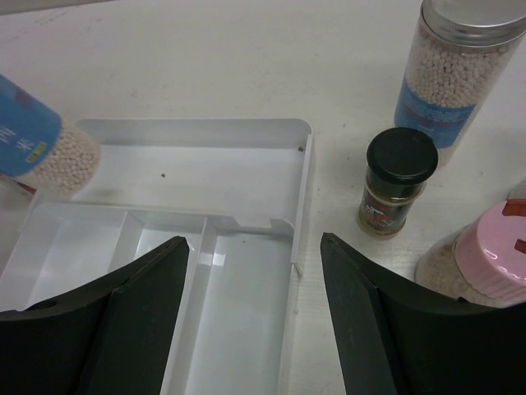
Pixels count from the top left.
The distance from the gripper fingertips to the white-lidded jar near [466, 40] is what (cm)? 16.2 cm
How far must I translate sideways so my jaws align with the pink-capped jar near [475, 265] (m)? right 0.116 m
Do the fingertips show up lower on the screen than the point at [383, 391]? no
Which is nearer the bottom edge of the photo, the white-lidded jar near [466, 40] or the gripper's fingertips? the gripper's fingertips
